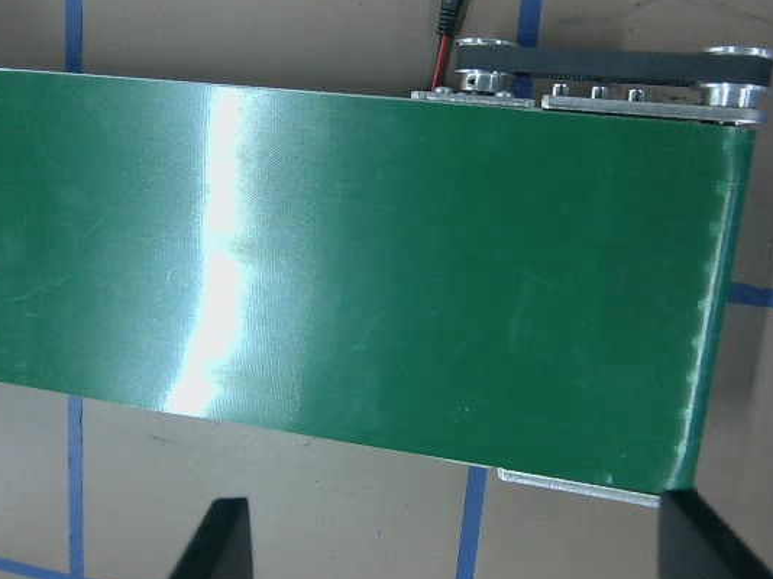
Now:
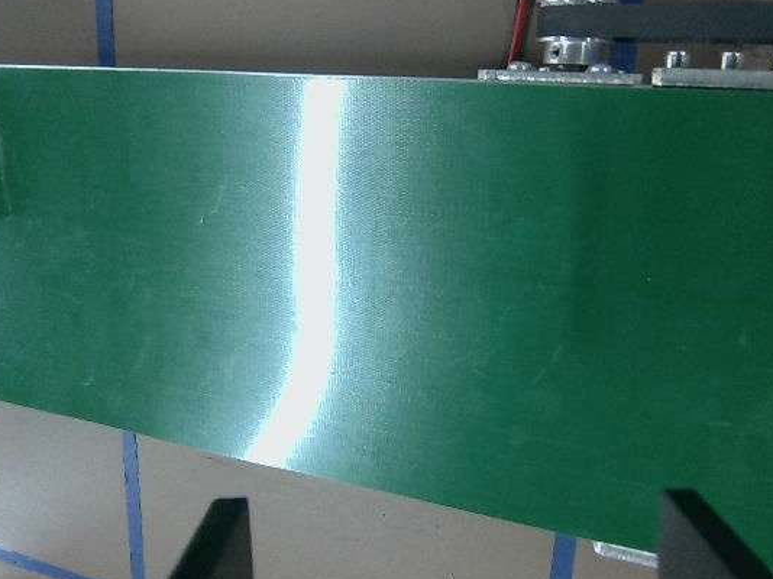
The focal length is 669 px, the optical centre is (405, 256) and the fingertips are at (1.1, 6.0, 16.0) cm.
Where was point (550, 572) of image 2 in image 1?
[462, 524]
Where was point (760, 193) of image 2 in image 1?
[619, 191]
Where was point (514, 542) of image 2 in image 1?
[430, 497]
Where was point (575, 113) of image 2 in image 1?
[484, 127]
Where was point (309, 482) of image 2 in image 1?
[249, 453]
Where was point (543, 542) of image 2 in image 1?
[455, 495]
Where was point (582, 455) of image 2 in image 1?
[485, 398]
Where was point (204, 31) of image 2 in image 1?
[168, 48]
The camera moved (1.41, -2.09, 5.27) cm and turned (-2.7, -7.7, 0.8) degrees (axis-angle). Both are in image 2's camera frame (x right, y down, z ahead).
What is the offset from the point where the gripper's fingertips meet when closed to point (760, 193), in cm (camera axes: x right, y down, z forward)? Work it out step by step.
Match in image 1: (619, 191)
Lens distortion: small
Corrected for the turn = (619, 191) rotated by (2.7, 7.7, -0.8) degrees = (724, 151)
Parallax in y = 151 - 193 = -42 px
Pixels from centre = 151 - 256 = -105 px
Depth = (focal length × move down - pixels from centre × move ahead) / parallax = (669 × (-2.09) - (-105) × 5.27) / (-42) = (-1398.21 - (-553.35)) / (-42) = -844.86 / (-42) = 20.1 cm
Right of the camera = (x - centre x) × depth / focal length = (760 - 405) × 20.1 / 669 = 10.7 cm
Down from the camera = (y - centre y) × depth / focal length = (193 - 256) × 20.1 / 669 = -1.9 cm
Offset = (right, down, depth) - fingertips = (10.7, -1.9, 20.1) - (1.1, 6.0, 16.0) = (9.6, -7.9, 4.1) cm
Between the fingers? no
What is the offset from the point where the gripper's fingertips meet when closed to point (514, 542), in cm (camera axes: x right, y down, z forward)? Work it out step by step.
Match in image 1: (430, 497)
Lens distortion: small
Corrected for the turn = (430, 497) rotated by (2.7, 7.7, -0.8) degrees = (523, 464)
Parallax in y = 464 - 542 = -78 px
Pixels from centre = 464 - 256 = 208 px
Depth = (focal length × move down - pixels from centre × move ahead) / parallax = (669 × (-2.09) - 208 × 5.27) / (-78) = (-1398.21 - 1096.16) / (-78) = -2494.37 / (-78) = 32.0 cm
Right of the camera = (x - centre x) × depth / focal length = (514 - 405) × 32.0 / 669 = 5.2 cm
Down from the camera = (y - centre y) × depth / focal length = (542 - 256) × 32.0 / 669 = 13.7 cm
Offset = (right, down, depth) - fingertips = (5.2, 13.7, 32.0) - (1.1, 6.0, 16.0) = (4.1, 7.7, 16.0) cm
Between the fingers? no
